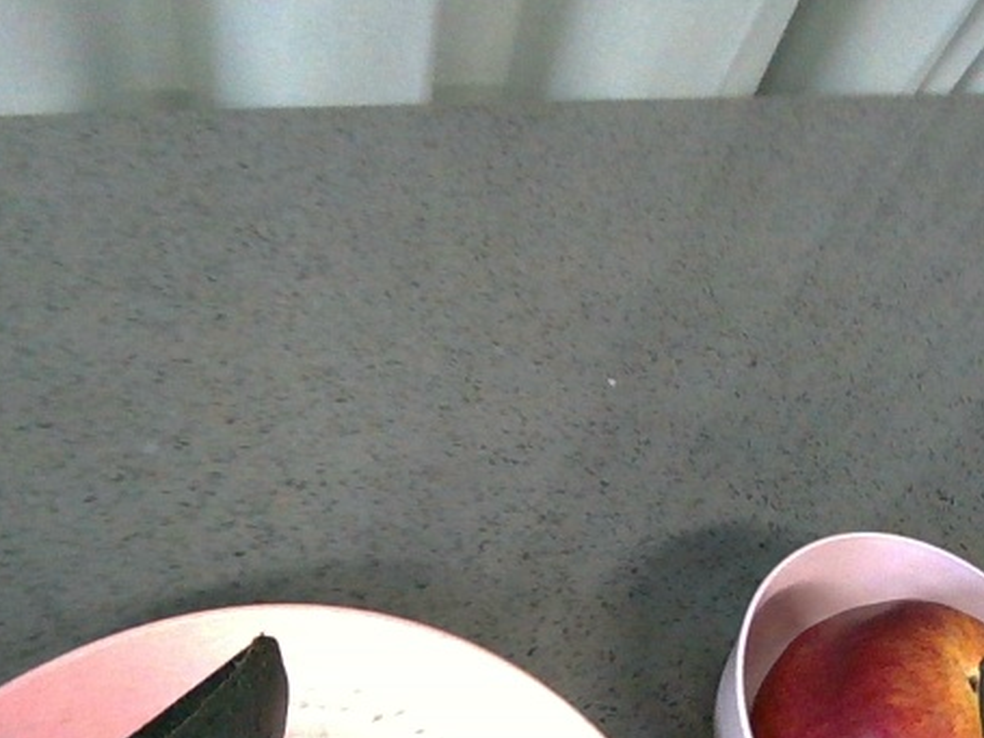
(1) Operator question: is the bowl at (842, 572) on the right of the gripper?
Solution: Yes.
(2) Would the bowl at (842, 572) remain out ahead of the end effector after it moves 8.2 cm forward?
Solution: Yes.
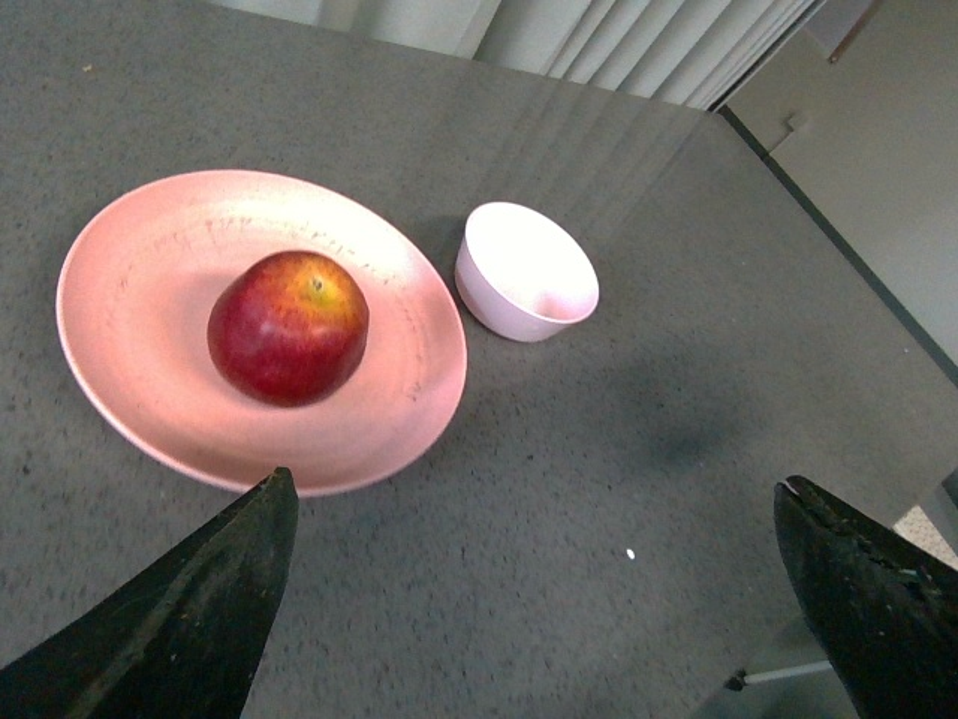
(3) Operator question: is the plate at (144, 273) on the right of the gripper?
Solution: No.
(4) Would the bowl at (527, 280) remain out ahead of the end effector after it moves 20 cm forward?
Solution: Yes.
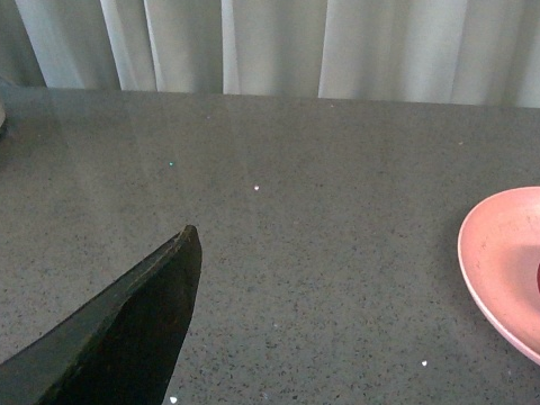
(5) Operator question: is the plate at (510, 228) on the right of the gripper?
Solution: Yes.
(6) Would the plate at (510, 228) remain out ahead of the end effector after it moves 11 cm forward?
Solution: Yes.
